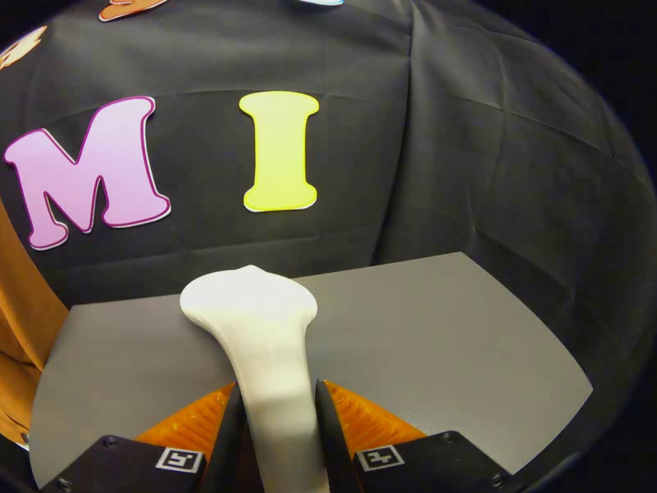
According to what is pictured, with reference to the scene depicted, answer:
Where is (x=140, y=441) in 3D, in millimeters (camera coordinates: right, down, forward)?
(-66, 82, 53)

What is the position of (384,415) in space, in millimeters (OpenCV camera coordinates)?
(30, 85, 96)

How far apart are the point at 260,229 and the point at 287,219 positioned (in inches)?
2.83

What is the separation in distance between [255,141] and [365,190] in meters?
0.327

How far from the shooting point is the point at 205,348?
17.8 cm

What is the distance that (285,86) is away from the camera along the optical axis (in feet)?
1.545

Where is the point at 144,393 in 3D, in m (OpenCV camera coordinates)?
(-0.130, 0.120, 0.130)

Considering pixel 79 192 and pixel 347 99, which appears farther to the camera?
pixel 347 99

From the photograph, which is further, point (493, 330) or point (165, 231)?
point (165, 231)

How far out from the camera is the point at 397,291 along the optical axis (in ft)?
0.854

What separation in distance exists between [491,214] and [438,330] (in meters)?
0.526

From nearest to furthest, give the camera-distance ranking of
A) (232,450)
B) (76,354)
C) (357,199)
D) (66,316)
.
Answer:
(232,450), (76,354), (66,316), (357,199)

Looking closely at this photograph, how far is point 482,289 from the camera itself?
0.277 meters

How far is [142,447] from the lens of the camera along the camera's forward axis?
4.6cm

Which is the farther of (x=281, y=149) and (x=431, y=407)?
(x=281, y=149)

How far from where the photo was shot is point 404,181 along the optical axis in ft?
2.383

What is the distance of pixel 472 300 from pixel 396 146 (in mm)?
562

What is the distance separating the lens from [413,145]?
26.01 inches

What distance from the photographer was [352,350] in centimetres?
19.5

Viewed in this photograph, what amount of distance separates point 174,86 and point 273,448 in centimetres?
60.9

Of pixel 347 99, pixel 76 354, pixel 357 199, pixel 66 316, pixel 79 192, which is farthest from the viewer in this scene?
pixel 357 199

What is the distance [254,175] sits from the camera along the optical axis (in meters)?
0.543

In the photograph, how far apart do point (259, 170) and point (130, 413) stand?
54.2cm
